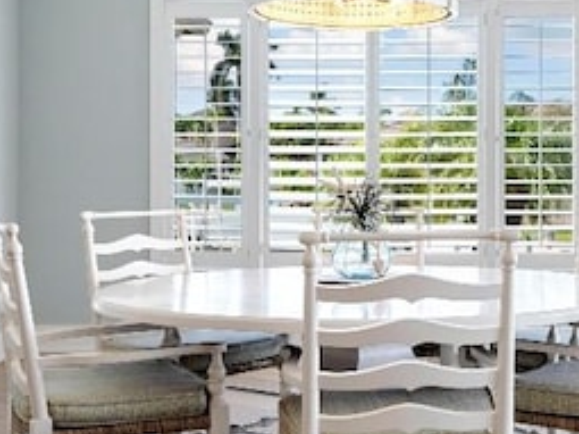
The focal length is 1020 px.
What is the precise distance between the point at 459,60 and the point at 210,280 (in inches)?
118

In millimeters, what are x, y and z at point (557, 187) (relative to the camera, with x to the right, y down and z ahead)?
(1492, -164, 5600)

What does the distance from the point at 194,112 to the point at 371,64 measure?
104 centimetres

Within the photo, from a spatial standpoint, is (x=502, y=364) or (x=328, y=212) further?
(x=328, y=212)

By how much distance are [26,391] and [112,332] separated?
643mm

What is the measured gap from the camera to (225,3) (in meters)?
5.82

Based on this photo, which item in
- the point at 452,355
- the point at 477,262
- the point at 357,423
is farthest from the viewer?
the point at 477,262

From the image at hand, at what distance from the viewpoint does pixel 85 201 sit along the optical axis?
5.92 m

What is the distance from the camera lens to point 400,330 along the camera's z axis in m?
2.08

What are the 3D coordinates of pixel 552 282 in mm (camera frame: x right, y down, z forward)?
(768, 192, 2941)

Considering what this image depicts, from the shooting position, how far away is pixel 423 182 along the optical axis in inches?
222

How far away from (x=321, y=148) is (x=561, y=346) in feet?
10.1

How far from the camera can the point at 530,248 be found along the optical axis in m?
5.61

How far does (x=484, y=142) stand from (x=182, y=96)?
1.73m

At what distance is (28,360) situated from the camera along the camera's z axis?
2.46 metres

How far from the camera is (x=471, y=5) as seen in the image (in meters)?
5.65

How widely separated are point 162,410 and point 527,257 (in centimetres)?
346

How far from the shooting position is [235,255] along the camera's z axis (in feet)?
19.2

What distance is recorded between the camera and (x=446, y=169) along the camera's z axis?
18.5 ft

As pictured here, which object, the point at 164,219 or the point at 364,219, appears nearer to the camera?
the point at 364,219

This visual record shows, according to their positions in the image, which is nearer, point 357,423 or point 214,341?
point 357,423

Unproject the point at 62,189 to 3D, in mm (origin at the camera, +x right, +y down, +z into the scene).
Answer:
(-1281, -158, 5938)

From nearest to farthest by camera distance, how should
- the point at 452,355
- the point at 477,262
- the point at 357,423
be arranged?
the point at 357,423 < the point at 452,355 < the point at 477,262
